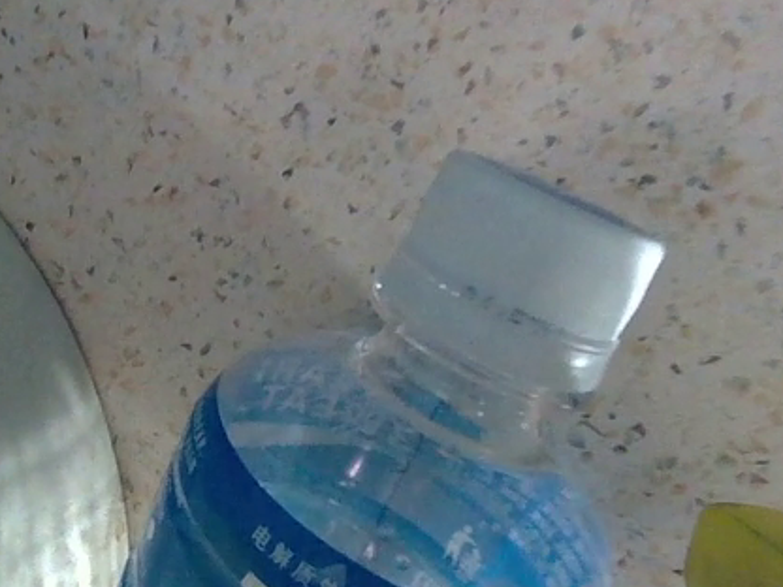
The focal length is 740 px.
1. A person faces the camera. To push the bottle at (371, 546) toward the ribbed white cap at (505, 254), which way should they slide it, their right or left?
Left.
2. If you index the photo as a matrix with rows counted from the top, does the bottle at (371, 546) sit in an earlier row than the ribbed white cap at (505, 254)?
No.
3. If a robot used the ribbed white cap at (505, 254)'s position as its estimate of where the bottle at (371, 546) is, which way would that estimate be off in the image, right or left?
Right.
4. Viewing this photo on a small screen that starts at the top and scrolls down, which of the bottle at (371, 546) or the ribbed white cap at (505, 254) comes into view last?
The bottle.
